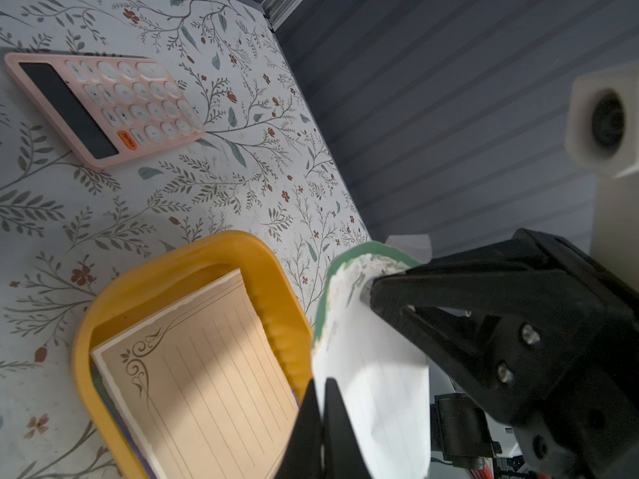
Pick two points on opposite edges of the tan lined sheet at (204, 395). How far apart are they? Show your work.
True size ≈ 13.0 cm
Opposite edges: (130, 431), (277, 362)
Size in pixels = √((277 − 130)² + (431 − 362)²) = 162 px
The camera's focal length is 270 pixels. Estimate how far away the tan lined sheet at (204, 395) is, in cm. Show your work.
Depth = focal length × true size ÷ size in pixels = 270 × 13.0 ÷ 162 = 21.7 cm
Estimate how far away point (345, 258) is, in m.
0.106
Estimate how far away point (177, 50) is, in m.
0.325
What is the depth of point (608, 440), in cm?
8.6
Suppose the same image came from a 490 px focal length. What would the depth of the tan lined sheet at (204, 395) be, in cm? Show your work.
Depth = focal length × true size ÷ size in pixels = 490 × 13.0 ÷ 162 = 39.3 cm
